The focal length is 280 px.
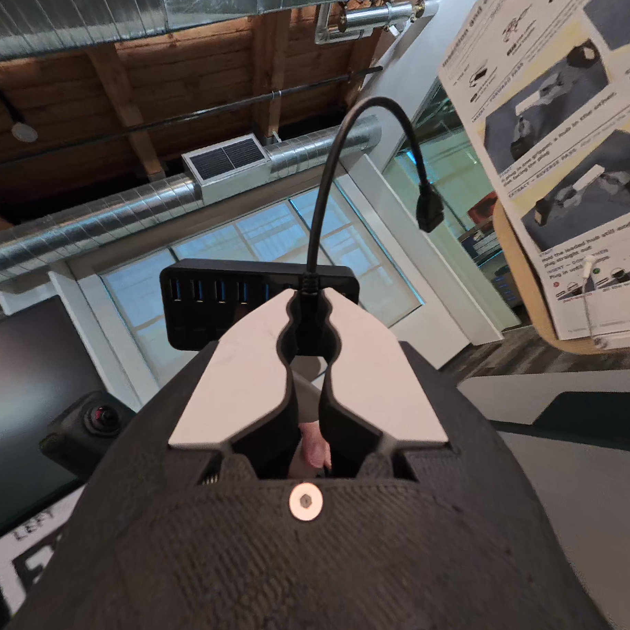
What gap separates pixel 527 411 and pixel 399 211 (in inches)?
127.71

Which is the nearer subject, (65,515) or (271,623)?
(271,623)

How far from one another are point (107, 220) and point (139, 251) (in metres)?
0.714

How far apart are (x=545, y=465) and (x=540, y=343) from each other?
2.662 m

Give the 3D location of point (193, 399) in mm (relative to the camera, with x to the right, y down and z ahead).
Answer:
(-33, 22, 74)

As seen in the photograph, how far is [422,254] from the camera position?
11.124ft

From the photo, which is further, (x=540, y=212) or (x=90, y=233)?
(x=90, y=233)

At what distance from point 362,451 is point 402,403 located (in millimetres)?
16

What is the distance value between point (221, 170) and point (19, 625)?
2734 millimetres

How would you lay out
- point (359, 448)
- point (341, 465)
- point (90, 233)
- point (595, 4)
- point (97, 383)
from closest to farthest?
point (359, 448) → point (341, 465) → point (595, 4) → point (97, 383) → point (90, 233)

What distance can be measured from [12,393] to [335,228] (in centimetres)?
321.3

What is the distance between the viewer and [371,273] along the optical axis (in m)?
3.490

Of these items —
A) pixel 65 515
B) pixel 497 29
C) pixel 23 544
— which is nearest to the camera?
pixel 497 29

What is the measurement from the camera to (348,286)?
149 mm

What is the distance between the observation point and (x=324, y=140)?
2.831 m

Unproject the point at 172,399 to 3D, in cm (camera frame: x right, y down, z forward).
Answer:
(-3.8, 2.3, 7.4)

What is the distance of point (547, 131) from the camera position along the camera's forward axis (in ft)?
1.030

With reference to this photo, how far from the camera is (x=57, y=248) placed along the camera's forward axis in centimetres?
204.1

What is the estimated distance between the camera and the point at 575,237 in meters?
0.315

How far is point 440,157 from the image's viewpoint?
170.05 inches

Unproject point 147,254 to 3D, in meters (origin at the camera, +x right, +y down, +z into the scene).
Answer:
(-1.772, -0.648, 2.878)

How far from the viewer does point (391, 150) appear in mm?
3132

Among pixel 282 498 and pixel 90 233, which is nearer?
pixel 282 498
